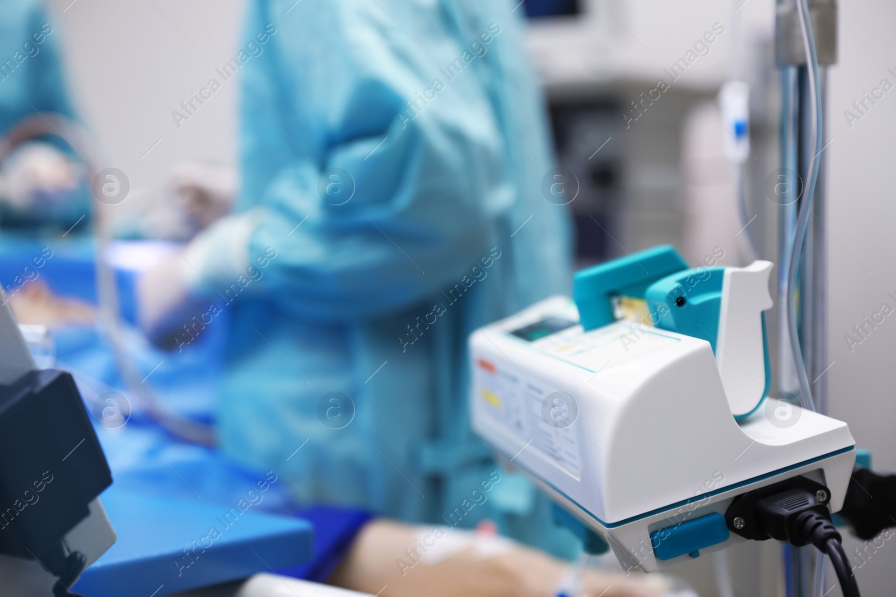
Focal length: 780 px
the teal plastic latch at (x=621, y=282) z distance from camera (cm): 42.0
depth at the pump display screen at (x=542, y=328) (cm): 46.4
